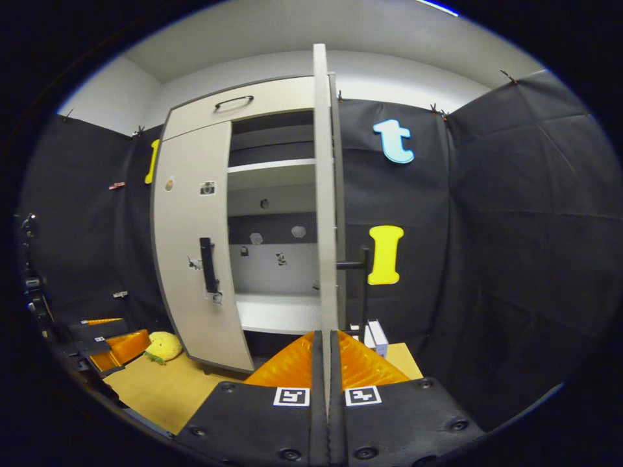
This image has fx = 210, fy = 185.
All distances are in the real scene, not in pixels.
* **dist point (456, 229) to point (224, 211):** 0.839 meters
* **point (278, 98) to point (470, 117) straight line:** 0.792 meters
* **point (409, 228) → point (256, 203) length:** 0.586 meters
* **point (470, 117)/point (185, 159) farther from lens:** point (470, 117)
